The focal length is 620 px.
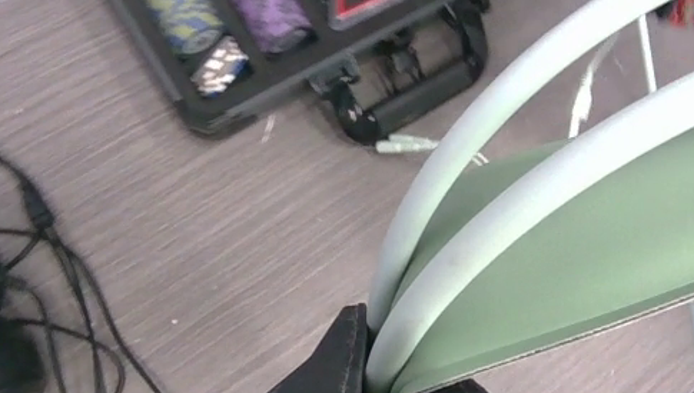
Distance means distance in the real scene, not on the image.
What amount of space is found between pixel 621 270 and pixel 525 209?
16mm

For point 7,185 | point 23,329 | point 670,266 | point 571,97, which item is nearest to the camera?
point 670,266

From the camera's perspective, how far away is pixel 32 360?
1.261ft

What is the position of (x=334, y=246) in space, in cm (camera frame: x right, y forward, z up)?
(-0.9, 47.6, -3.9)

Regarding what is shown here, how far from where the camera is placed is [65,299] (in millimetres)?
443

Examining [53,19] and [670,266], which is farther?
[53,19]

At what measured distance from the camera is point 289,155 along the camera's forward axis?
485mm

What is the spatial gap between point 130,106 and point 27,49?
0.270 feet

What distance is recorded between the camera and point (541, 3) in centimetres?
54.1

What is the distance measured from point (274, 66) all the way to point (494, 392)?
0.975 ft

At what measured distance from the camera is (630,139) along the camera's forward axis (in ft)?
0.259

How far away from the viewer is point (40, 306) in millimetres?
439

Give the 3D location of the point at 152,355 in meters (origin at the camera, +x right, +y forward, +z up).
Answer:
(-0.138, 0.444, -0.114)

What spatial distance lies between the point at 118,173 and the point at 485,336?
423 mm

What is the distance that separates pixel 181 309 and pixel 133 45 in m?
0.202

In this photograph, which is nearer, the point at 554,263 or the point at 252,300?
the point at 554,263

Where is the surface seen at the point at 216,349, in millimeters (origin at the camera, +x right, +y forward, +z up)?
(-94, 450, -112)

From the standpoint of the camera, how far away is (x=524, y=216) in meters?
0.083

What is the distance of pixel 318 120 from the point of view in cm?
49.3

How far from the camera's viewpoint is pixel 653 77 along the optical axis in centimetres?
53.9

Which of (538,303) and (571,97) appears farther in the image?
(571,97)

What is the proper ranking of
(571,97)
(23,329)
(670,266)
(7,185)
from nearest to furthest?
(670,266) < (23,329) < (7,185) < (571,97)

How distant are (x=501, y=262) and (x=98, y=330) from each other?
412 millimetres
